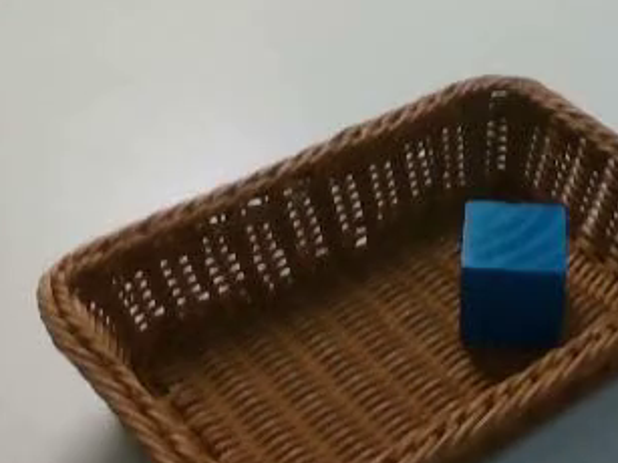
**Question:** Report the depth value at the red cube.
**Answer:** No red cube in view, so I can't say.

**Question:** What is the distance between the camera and the point at (190, 309)?
**Answer:** 61.8 cm.

